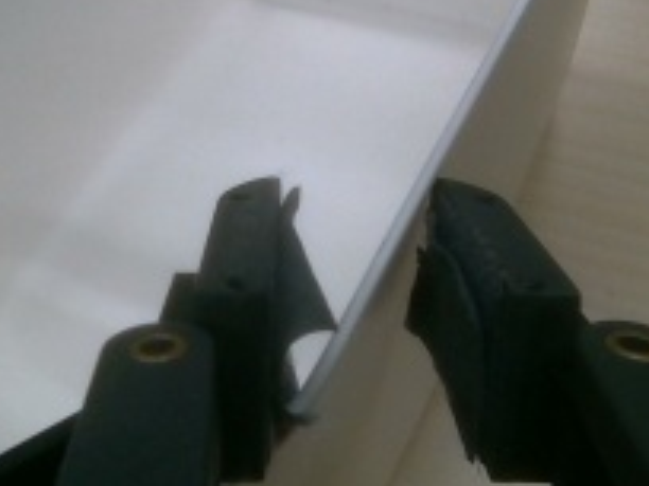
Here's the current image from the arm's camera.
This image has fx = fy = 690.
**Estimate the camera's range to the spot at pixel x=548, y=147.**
0.271 m

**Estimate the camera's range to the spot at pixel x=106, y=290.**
0.257 m

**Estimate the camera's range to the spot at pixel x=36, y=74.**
0.256 m

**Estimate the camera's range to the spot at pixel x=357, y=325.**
0.092 m

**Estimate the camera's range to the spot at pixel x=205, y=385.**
0.066 m

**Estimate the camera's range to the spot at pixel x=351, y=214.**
0.262 m

